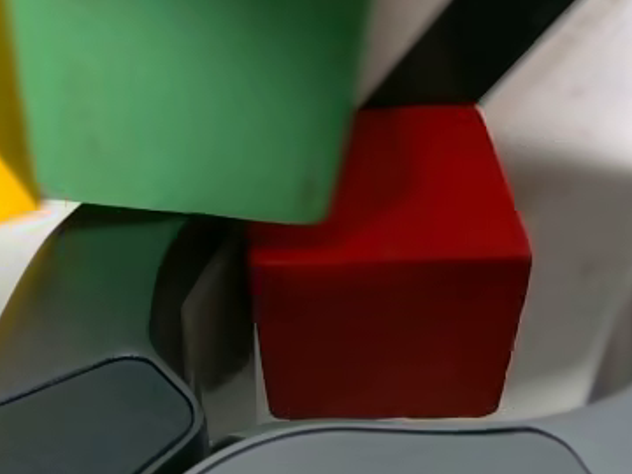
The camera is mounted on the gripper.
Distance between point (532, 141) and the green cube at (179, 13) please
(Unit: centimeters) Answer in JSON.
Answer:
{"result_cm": 8.0}
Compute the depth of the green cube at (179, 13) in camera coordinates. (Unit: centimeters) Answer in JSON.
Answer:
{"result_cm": 7.1}
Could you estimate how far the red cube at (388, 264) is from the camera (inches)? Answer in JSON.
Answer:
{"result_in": 3.8}
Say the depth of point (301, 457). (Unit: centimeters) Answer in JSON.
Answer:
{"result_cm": 6.1}
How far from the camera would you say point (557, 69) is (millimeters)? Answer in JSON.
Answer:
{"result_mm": 121}
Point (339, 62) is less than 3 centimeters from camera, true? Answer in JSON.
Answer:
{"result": false}
